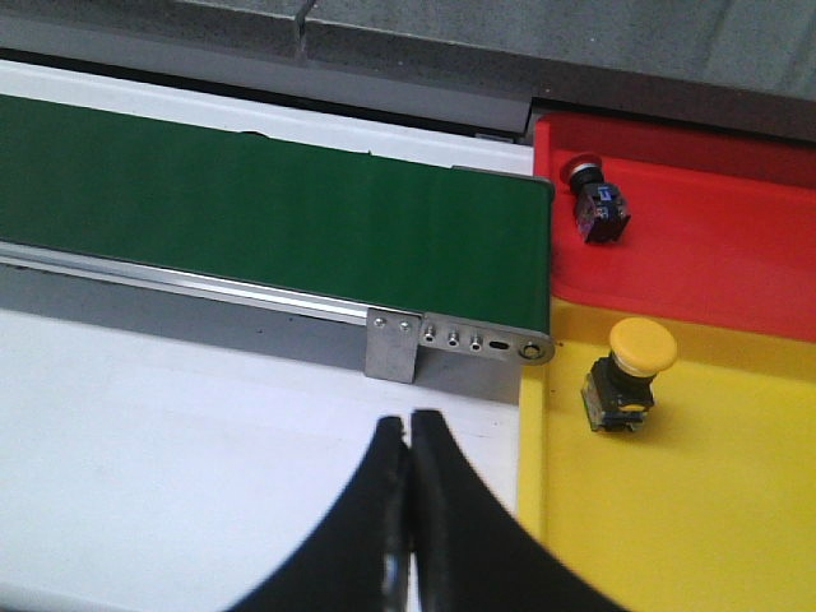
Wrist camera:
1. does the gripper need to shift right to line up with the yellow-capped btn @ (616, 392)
yes
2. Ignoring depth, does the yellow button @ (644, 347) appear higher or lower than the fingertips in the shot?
higher
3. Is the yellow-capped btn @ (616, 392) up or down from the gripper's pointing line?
down
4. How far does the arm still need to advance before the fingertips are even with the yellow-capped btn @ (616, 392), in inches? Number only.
9.3
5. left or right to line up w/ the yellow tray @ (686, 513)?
right
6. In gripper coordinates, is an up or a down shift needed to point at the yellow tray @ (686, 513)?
down
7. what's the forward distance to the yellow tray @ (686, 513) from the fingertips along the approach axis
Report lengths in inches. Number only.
8.1
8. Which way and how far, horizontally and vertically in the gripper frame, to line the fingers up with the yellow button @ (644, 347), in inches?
right 5.2 / down 3.3
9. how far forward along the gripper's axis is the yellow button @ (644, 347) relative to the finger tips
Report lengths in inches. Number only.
8.9
